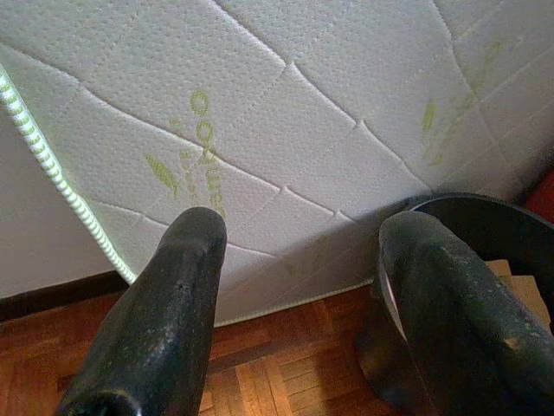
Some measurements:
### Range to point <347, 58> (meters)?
0.265

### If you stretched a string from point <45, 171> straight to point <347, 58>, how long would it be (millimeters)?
239

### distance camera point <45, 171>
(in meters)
0.259

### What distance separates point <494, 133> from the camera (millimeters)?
418

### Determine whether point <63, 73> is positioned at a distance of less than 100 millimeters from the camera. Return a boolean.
False

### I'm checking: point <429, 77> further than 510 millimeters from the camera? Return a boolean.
False

